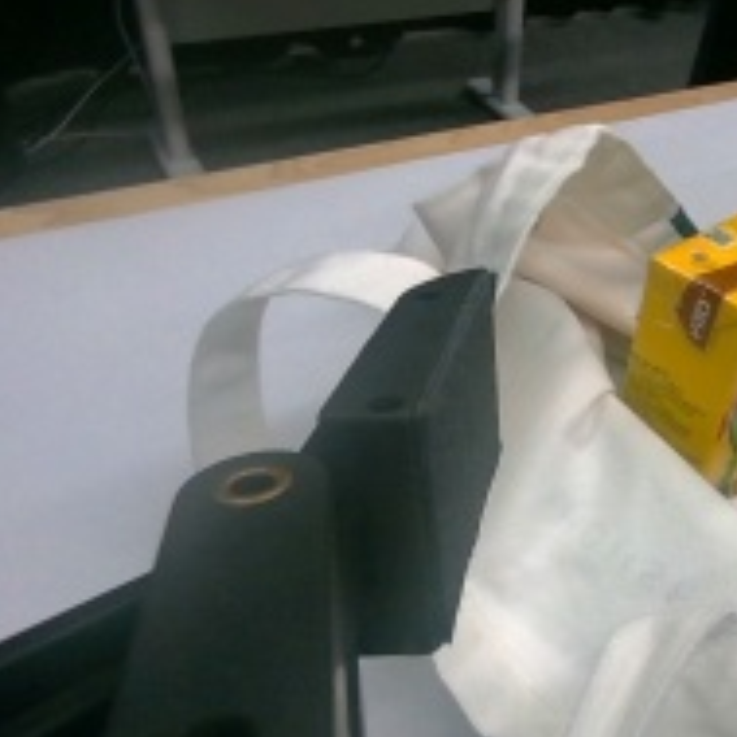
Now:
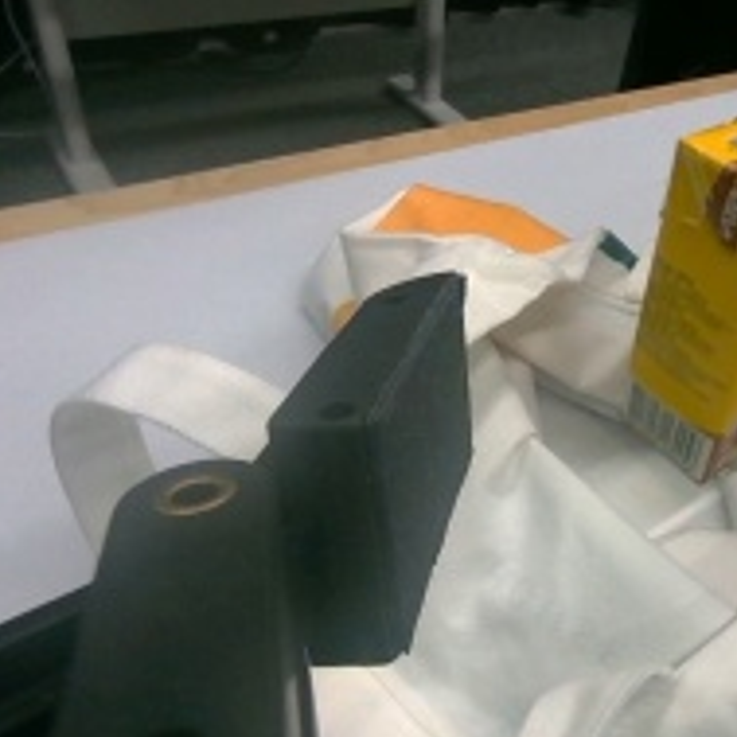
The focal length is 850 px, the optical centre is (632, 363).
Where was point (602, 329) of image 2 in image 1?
hidden
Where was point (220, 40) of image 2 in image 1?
[309, 45]
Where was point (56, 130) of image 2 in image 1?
[157, 129]
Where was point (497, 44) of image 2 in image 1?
[572, 48]
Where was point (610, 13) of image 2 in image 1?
[684, 17]
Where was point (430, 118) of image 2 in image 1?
[507, 117]
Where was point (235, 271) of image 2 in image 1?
[328, 245]
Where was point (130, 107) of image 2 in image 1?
[225, 108]
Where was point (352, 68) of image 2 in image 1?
[433, 71]
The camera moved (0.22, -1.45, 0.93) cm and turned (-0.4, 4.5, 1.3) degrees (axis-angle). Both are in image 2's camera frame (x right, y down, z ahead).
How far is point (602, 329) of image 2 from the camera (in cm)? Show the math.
In image 1: hidden, so can't triangulate
Depth ~ 36.0 cm
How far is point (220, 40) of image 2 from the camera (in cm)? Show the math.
In image 1: (309, 45)
Lens distortion: small
Corrected for the turn = (309, 45) rotated by (0.4, -4.5, -1.3) degrees = (221, 36)
Shift in y = 36 - 40 = -4 px, too small to triangulate
Depth ~ 198.1 cm
